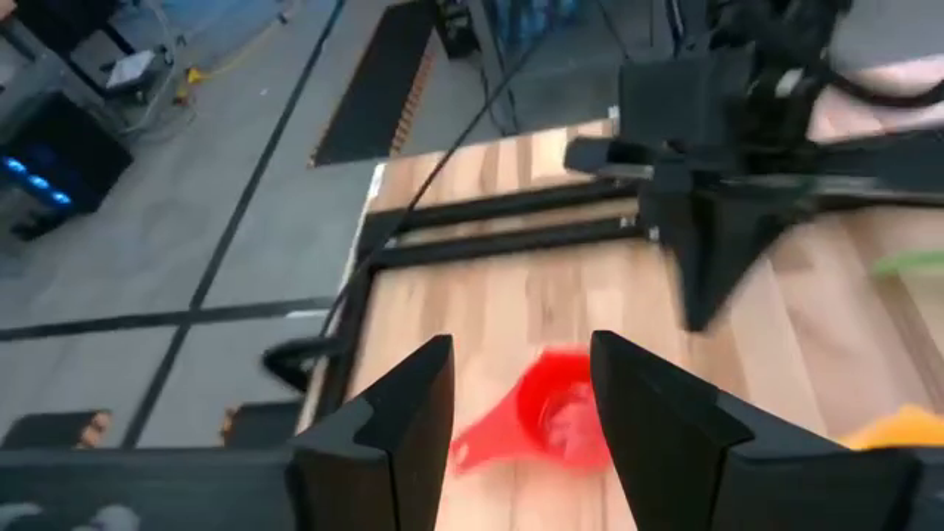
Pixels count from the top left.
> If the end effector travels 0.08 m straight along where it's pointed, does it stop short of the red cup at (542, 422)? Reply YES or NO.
YES
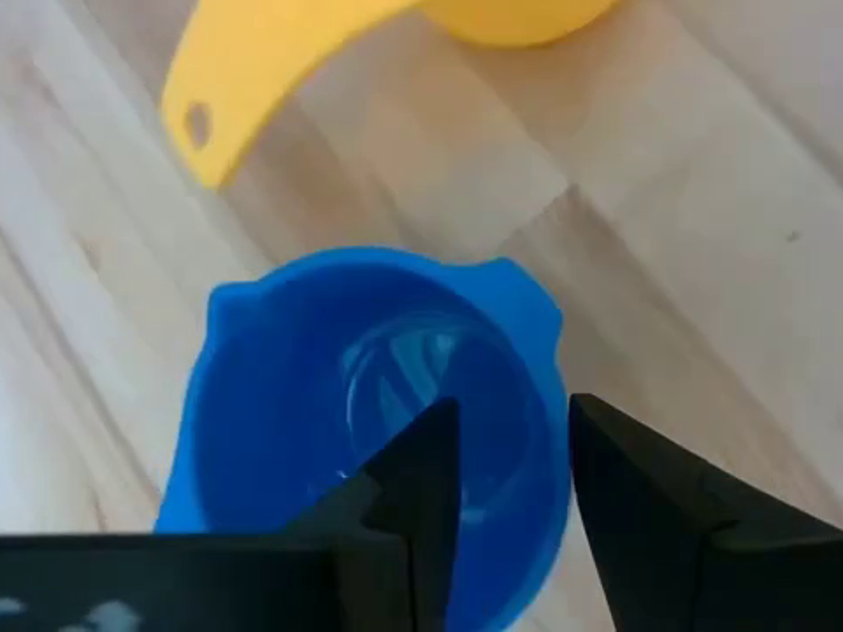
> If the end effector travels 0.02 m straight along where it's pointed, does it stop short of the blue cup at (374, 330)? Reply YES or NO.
YES
